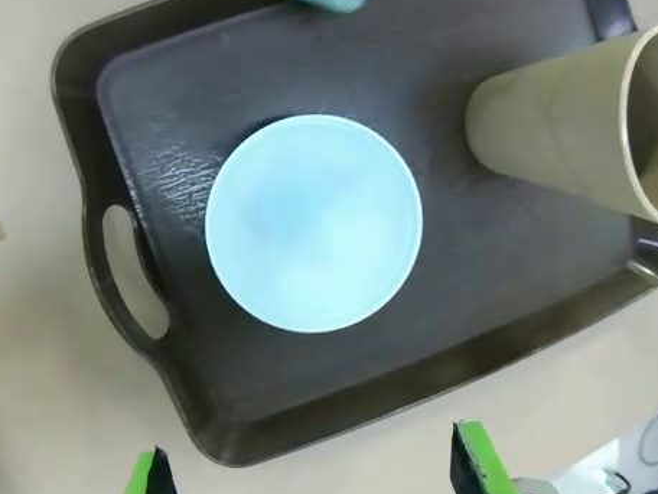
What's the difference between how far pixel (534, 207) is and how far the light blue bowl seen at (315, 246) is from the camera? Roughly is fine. around 4 inches
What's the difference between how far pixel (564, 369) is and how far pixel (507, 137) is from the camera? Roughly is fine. around 6 inches
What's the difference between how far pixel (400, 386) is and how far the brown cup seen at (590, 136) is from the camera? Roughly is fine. around 6 inches
